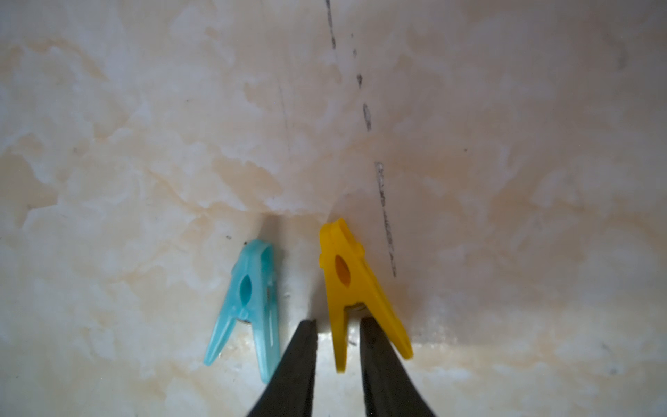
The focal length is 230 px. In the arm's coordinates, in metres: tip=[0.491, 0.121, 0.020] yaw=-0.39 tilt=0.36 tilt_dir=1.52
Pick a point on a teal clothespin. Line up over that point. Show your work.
Teal clothespin: pixel (252, 299)
Spot straight below the gripper: (335, 339)
Error right in the image: about -0.031 m
Error up in the image: about 0.018 m
Image right, in the arm's axes = (cos(yaw), sin(yaw)) = (cos(-0.39), sin(-0.39)) = (0.925, -0.380)
Image up, in the arm's axes = (-sin(yaw), cos(yaw)) = (0.380, 0.925)
Move = error right * image right + error up * image up = -0.031 * (0.925, -0.380) + 0.018 * (0.380, 0.925) = (-0.022, 0.028) m
Target = tip + move = (0.491, 0.121) + (-0.022, 0.028) = (0.469, 0.149) m
Length of the move = sqrt((-0.022)^2 + 0.028^2) = 0.036 m
Lined up before moving (within 0.02 m)? 0.036 >= 0.02, so no
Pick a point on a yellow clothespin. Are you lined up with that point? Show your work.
Yellow clothespin: pixel (351, 280)
Spot straight below the gripper: (335, 339)
Error right in the image: about 0.007 m
Error up in the image: about 0.028 m
Image right, in the arm's axes = (cos(yaw), sin(yaw)) = (cos(-0.39), sin(-0.39)) = (0.925, -0.380)
Image up, in the arm's axes = (-sin(yaw), cos(yaw)) = (0.380, 0.925)
Move = error right * image right + error up * image up = 0.007 * (0.925, -0.380) + 0.028 * (0.380, 0.925) = (0.017, 0.023) m
Target = tip + move = (0.491, 0.121) + (0.017, 0.023) = (0.508, 0.144) m
Length of the move = sqrt(0.017^2 + 0.023^2) = 0.029 m
Lined up (within 0.02 m)? 0.029 >= 0.02, so no
